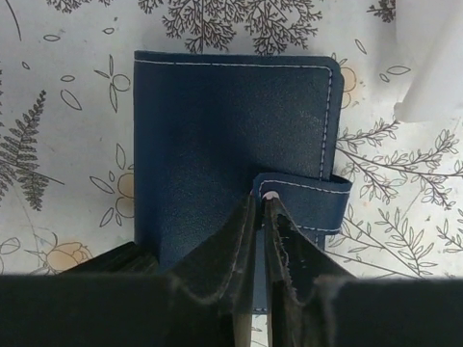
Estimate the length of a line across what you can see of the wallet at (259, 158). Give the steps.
Physical size ≈ 7.3 cm
Edge pixels: (135, 160), (333, 158)
Apparent size = sqrt((333 - 135)^2 + (160 - 158)^2) = 198 px
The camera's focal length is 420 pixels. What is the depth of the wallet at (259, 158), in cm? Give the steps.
Distance = focal length * physical size / apparent size = 420 * 7.3 / 198 = 15.5 cm
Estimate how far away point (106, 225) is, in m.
0.173
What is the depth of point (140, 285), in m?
0.037
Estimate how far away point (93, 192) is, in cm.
16.9
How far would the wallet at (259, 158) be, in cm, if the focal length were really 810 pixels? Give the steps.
Distance = focal length * physical size / apparent size = 810 * 7.3 / 198 = 29.9 cm
